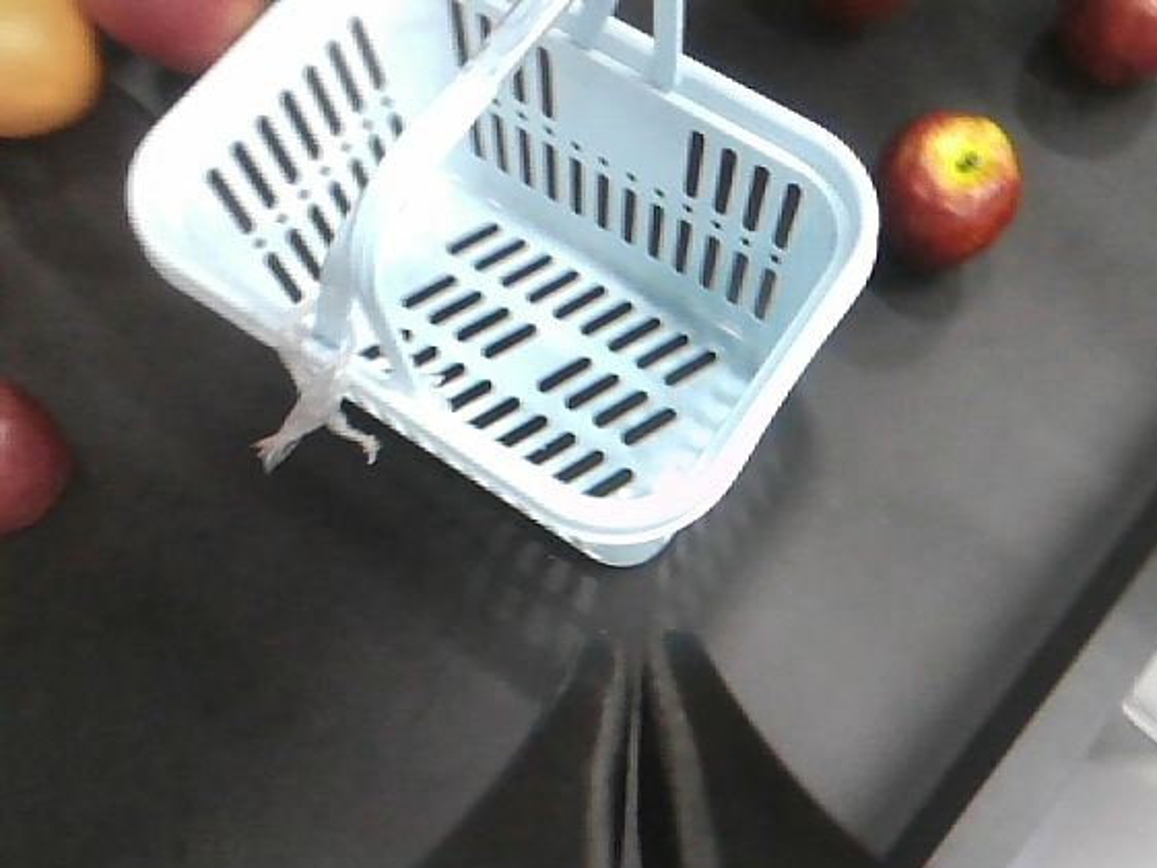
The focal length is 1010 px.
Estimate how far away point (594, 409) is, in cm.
52.8
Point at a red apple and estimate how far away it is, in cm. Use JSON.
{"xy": [951, 174], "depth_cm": 49.8}
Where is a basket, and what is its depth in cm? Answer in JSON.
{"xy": [584, 297], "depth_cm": 55.3}
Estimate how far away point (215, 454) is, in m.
0.532
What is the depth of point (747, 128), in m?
0.425
